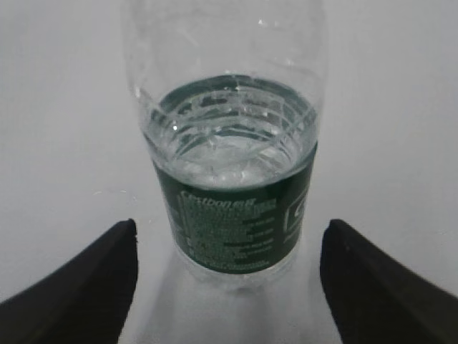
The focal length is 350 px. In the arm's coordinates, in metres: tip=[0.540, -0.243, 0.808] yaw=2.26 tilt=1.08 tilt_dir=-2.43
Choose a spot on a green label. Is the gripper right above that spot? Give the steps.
Green label: at (232, 232)
Where the gripper would land: (227, 232)
Error right in the image ≈ 0.002 m
Error up in the image ≈ -0.002 m
Image right, in the arm's axes = (cos(yaw), sin(yaw)) = (cos(2.26), sin(2.26)) = (-0.636, 0.772)
Image up, in the arm's axes = (-sin(yaw), cos(yaw)) = (-0.772, -0.636)
Move = error right · image right + error up · image up = 0.002 · (-0.636, 0.772) + (-0.002) · (-0.772, -0.636) = (0.000, 0.003) m
New position = tip + move = (0.540, -0.243) + (0.000, 0.003) = (0.540, -0.240) m
Distance to move = √(0.000² + 0.003²) = 0.003 m
Lined up (within 0.02 m)? 0.003 < 0.02, so yes
